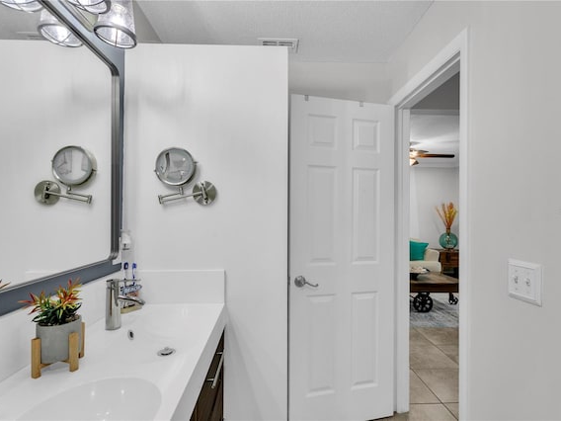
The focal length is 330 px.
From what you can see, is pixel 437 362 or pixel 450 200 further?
pixel 450 200

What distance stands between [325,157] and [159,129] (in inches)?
40.1

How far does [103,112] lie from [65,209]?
537 mm

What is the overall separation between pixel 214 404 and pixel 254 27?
2093mm

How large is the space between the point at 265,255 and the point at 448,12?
60.8 inches

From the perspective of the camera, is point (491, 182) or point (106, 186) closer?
point (491, 182)

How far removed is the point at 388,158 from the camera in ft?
7.44

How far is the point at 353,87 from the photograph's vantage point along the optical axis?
8.28 feet

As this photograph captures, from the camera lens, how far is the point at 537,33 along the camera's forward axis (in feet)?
3.54

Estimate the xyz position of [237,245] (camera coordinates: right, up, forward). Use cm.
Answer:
(-23, -19, 177)

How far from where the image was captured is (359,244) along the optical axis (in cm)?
220

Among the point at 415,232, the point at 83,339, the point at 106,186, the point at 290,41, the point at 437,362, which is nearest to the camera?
the point at 83,339

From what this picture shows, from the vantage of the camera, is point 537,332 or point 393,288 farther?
point 393,288

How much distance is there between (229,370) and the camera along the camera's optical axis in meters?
1.79

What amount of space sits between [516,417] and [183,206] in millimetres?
1671

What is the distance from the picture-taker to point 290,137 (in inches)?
82.1

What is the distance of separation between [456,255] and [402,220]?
5.32 metres

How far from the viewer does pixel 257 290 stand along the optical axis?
5.84 ft

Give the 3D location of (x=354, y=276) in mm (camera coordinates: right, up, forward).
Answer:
(489, -437, 2183)

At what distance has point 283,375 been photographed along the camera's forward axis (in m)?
1.79

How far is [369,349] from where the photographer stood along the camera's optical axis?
2199 mm

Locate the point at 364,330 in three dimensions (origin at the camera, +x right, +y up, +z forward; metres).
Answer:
(0.56, -0.80, 2.19)

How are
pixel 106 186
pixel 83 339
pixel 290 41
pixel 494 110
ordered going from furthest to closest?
pixel 290 41 → pixel 106 186 → pixel 494 110 → pixel 83 339
